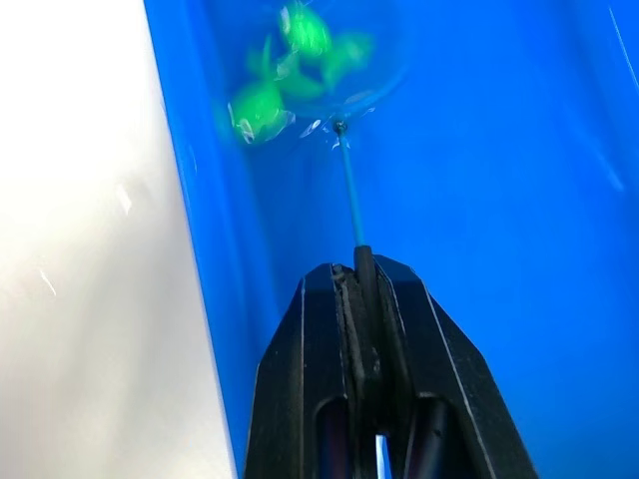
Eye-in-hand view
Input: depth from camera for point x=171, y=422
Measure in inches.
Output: 6 in
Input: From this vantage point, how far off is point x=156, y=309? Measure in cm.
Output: 16 cm
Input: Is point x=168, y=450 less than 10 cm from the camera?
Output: no
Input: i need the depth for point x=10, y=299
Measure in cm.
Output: 15 cm
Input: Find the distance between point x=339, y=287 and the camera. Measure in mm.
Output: 78 mm
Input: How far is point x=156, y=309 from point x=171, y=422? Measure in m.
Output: 0.04 m
